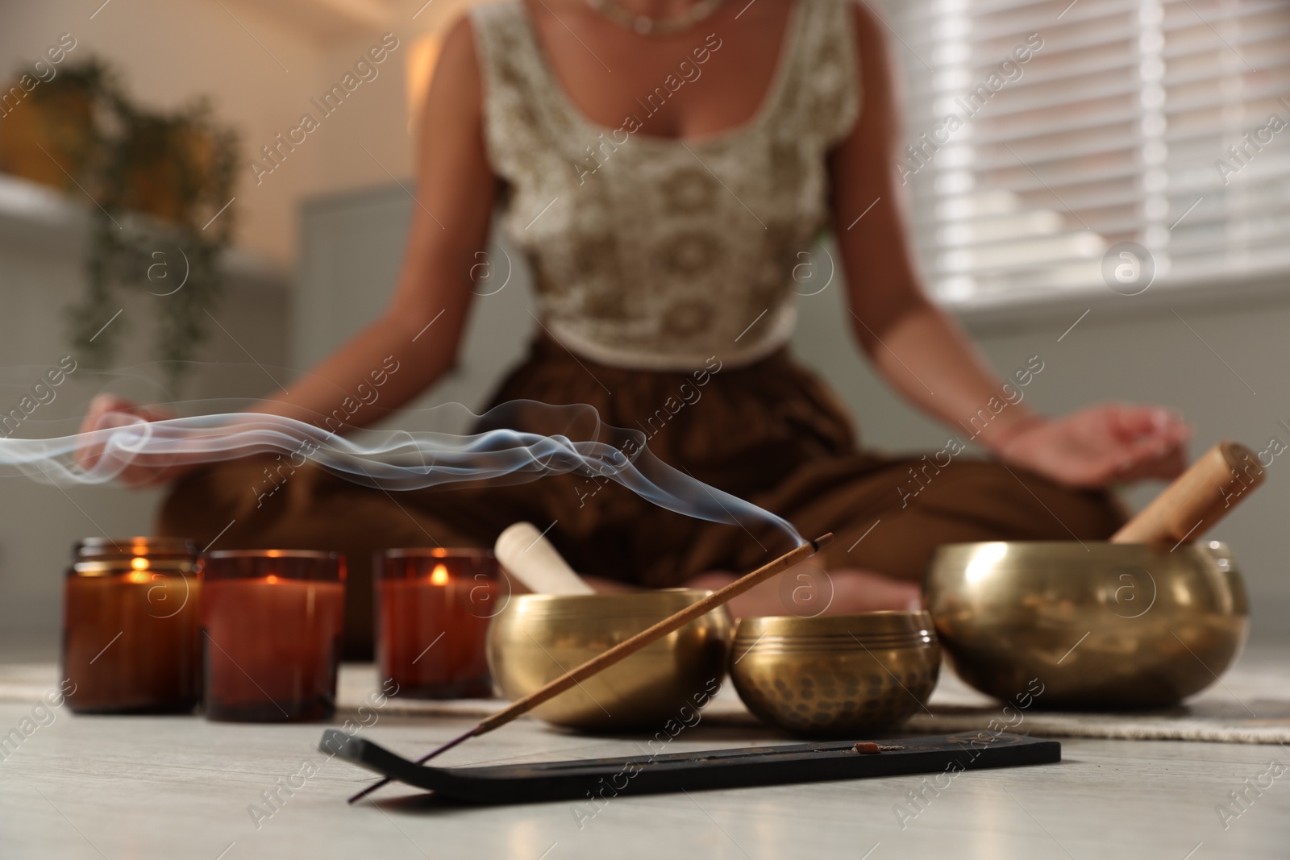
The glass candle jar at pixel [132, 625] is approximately 63 millimeters in width.
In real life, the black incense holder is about 256 millimeters long.
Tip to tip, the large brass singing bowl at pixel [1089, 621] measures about 138 millimeters.
